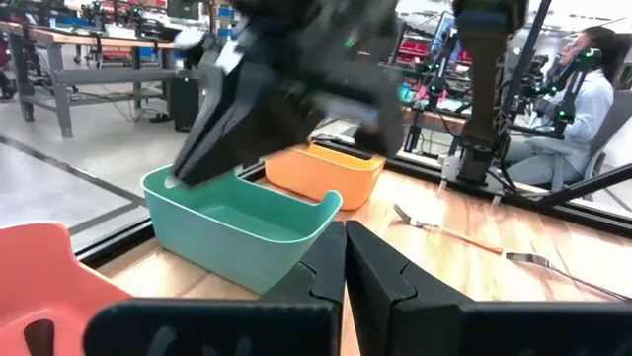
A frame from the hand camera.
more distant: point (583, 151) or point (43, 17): point (43, 17)
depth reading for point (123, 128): 328.5 cm
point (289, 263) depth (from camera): 29.0 cm
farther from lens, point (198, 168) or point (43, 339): point (43, 339)
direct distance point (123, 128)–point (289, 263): 364.5 cm
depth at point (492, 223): 55.2 cm
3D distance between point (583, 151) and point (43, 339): 216.7 cm
